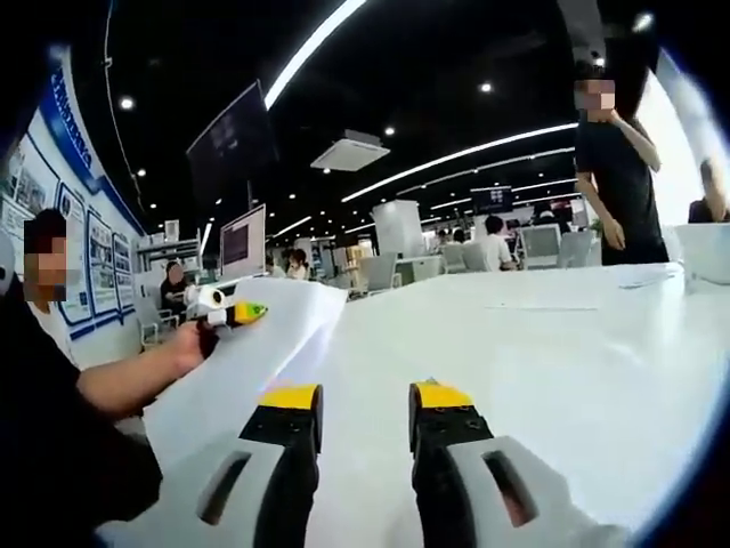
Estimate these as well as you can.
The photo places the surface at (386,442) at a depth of 0.16 m.
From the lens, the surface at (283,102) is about 2.12 m away.
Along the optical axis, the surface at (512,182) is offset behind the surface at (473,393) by 4.74 m.
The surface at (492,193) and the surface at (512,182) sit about 3.49 m from each other.
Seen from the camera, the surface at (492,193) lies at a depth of 2.58 m.
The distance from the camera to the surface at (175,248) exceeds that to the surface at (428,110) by 1.04 m.
